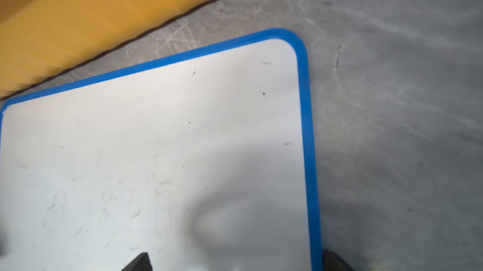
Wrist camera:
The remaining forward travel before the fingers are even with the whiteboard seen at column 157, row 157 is 2.3 inches.
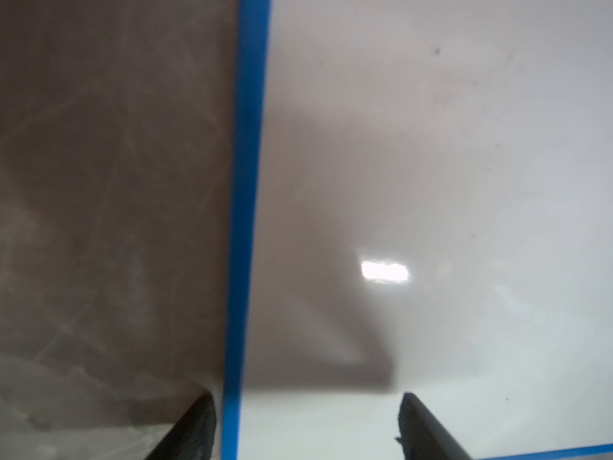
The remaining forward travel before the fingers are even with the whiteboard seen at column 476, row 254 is 0.6 inches.
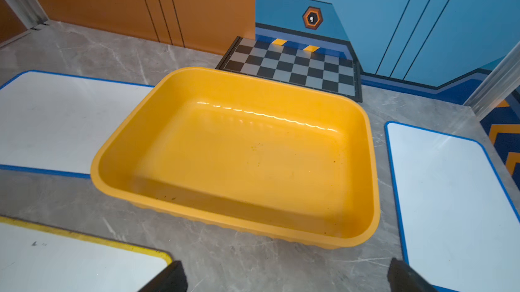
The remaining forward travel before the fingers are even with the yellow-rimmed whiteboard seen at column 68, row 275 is 3.6 inches.
